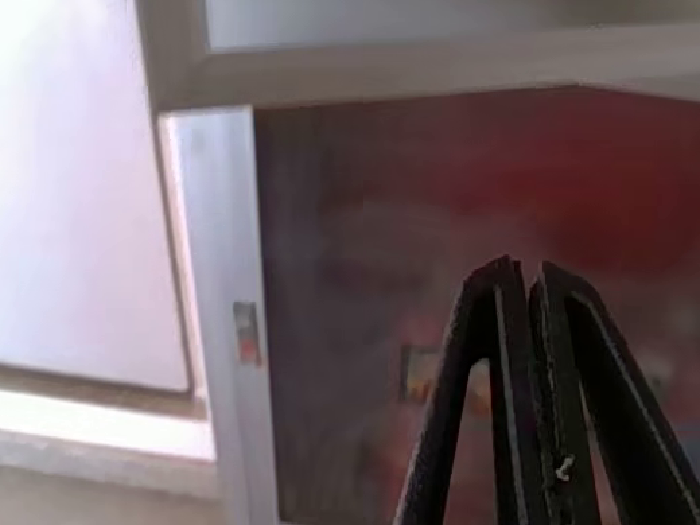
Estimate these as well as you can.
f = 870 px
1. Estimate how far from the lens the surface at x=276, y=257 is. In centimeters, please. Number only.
89.0
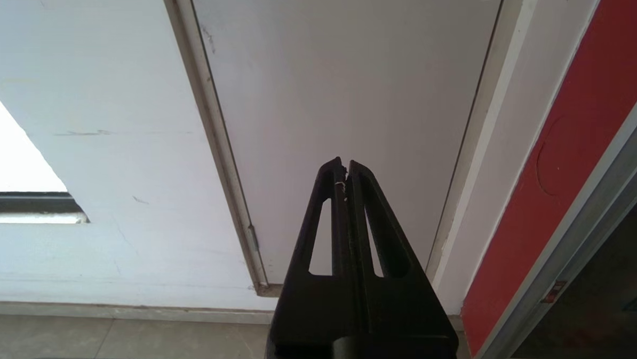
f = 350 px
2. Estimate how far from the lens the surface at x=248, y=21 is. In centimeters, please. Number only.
60.0
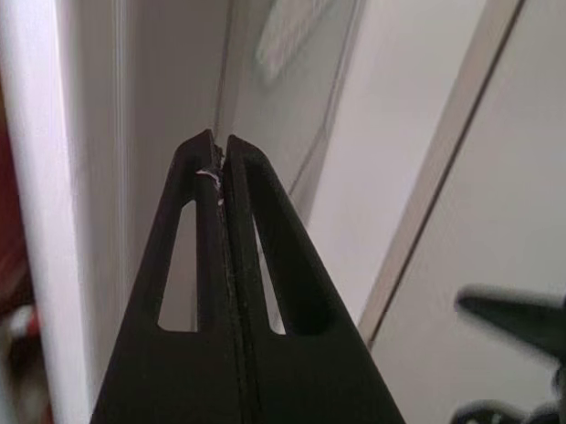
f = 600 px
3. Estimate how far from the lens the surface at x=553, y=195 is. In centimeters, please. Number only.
88.3
